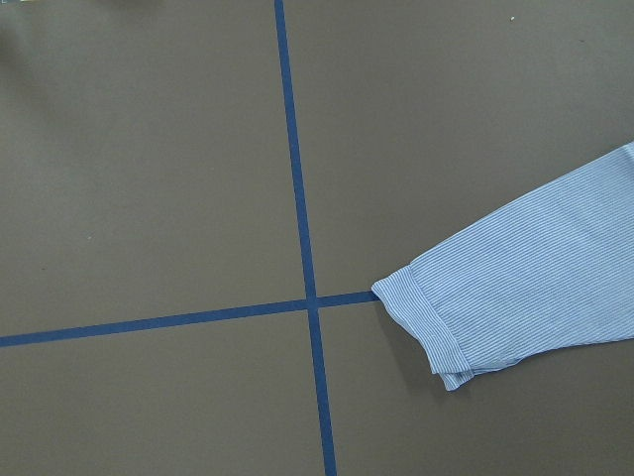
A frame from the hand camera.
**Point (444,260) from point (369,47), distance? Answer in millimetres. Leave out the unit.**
244

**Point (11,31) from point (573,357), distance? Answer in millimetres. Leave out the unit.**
693

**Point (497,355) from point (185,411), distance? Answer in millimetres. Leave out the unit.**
282

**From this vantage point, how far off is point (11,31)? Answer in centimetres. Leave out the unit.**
53.5

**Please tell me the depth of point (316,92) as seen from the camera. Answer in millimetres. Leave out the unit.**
488

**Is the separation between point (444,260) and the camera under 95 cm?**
Yes

